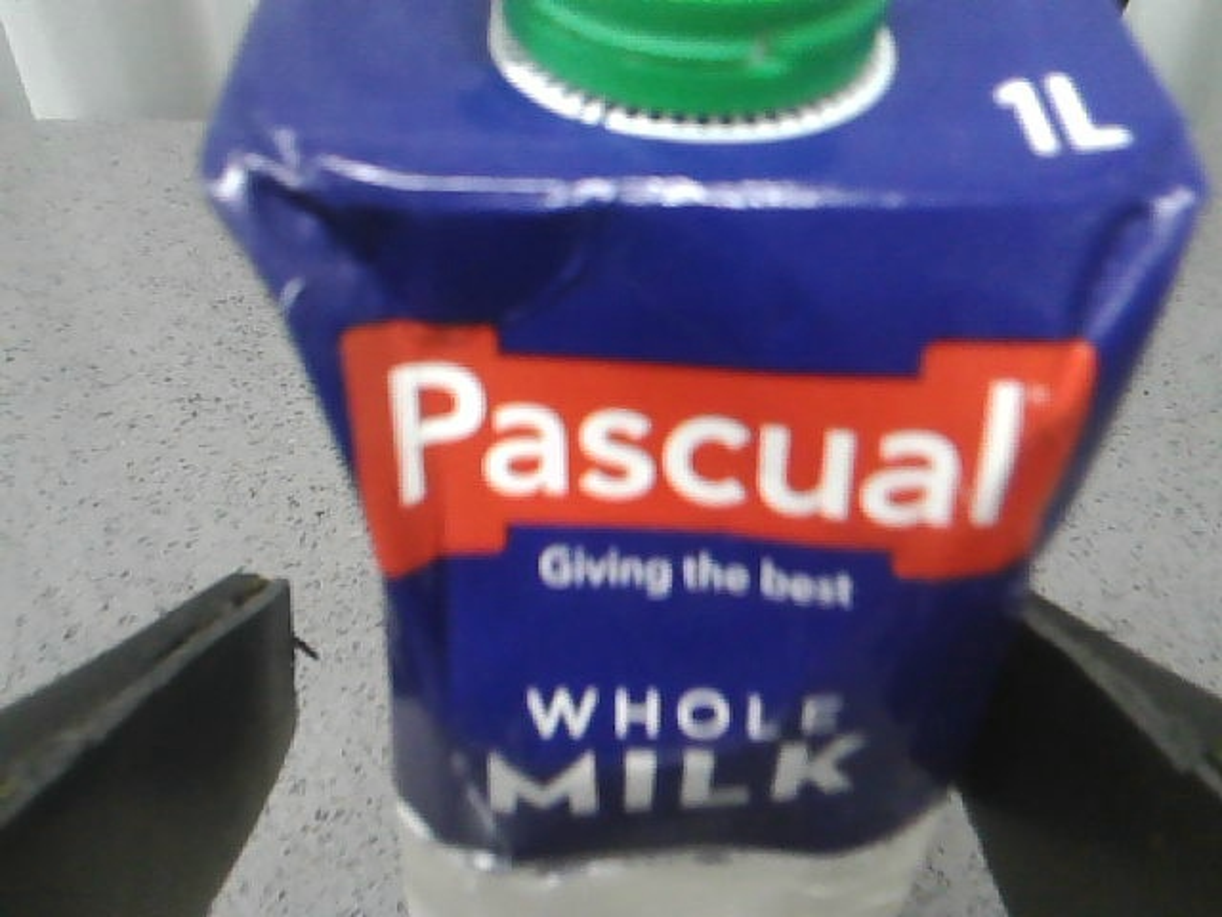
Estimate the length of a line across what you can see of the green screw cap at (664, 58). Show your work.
True size ≈ 2.5 cm
Edges: (533, 58), (867, 58)
Size in the image = 867 - 533 = 334 px
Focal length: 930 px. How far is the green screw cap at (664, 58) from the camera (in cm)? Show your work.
Distance from the camera = focal length · true size / size in the image = 930 · 2.5 / 334 = 7.0 cm
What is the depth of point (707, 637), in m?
0.081
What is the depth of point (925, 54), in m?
0.075
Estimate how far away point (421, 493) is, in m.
0.075
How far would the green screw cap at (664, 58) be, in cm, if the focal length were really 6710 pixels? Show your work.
Distance from the camera = focal length · true size / size in the image = 6710 · 2.5 / 334 = 50.2 cm
